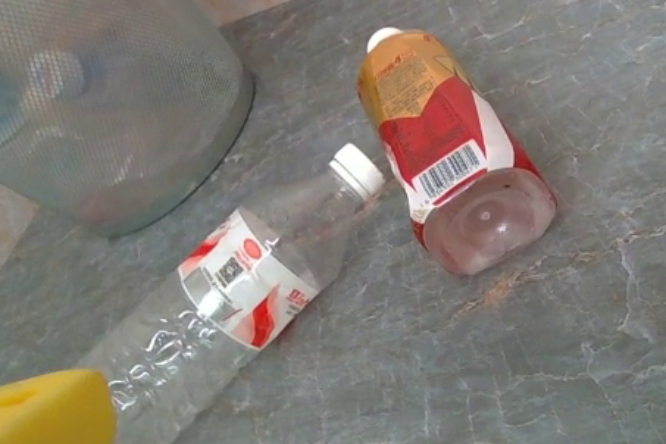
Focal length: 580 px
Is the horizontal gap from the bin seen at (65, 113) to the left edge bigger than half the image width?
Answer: no
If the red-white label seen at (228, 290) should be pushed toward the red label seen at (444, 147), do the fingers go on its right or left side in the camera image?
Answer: left
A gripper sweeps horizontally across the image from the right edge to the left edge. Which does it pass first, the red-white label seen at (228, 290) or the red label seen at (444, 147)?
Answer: the red label
